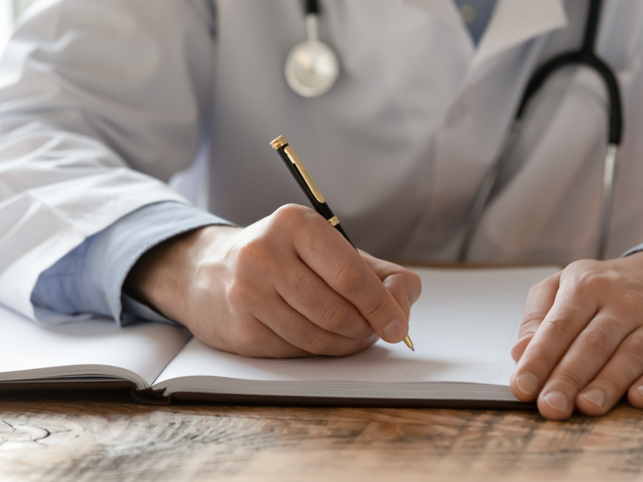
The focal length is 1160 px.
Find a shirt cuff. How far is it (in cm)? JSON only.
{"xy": [114, 262], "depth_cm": 64.2}
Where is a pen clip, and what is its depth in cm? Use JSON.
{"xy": [298, 167], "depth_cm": 58.2}
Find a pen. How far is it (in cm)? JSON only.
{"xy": [314, 192], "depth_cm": 58.7}
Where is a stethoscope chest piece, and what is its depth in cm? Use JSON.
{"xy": [311, 65], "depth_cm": 86.2}
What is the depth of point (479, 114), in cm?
86.9
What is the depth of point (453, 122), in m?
0.858
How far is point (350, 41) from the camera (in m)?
0.867
